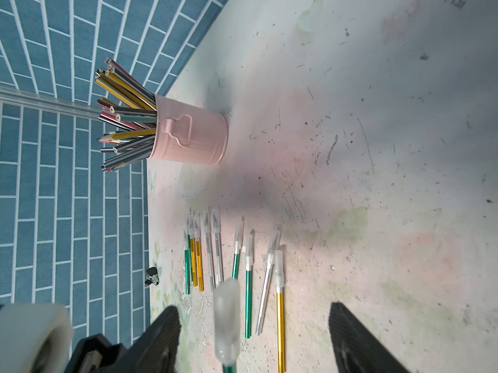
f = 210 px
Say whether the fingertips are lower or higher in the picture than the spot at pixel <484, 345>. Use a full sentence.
The fingertips are higher in the picture.
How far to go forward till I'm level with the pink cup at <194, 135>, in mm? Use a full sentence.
Counting only the direction the gripper points, the pink cup at <194, 135> is ahead of the jaw tips by 260 mm.
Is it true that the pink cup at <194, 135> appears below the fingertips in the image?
No.
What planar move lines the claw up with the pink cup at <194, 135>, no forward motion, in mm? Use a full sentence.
Relative to where the gripper currently aims, the pink cup at <194, 135> lies 86 mm left and 18 mm up.
